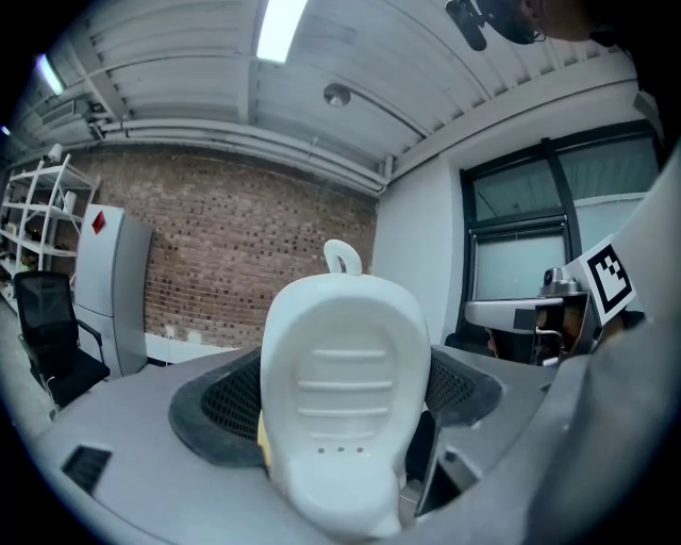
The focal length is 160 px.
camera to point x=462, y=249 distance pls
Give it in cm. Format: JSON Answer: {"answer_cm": 121}
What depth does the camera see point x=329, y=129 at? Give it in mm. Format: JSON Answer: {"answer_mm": 1389}
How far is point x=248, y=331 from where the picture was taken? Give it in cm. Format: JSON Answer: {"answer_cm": 146}
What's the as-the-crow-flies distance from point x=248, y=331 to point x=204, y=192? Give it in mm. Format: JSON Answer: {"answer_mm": 1500}
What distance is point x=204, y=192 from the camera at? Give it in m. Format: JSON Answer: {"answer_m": 1.23}
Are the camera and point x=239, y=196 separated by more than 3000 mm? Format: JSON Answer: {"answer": false}
